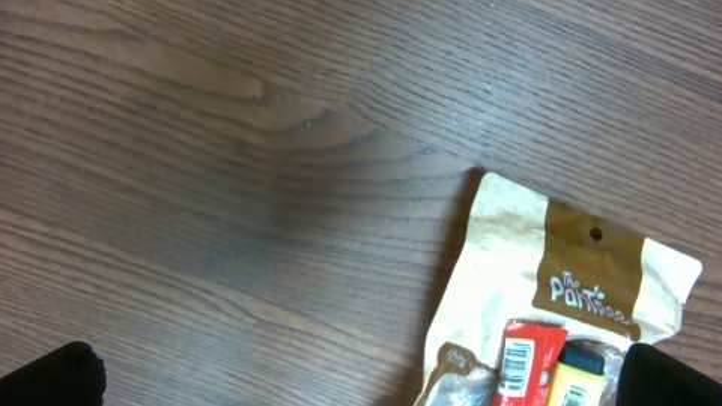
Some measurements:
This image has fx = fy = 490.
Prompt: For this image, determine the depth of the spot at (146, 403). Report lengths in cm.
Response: 31.3

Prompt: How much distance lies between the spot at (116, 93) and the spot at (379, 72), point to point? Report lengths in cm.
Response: 14.7

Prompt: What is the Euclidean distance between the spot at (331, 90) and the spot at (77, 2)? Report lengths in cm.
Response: 14.5

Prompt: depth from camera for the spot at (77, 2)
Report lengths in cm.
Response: 25.8

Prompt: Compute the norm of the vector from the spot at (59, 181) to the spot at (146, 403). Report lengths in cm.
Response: 15.1

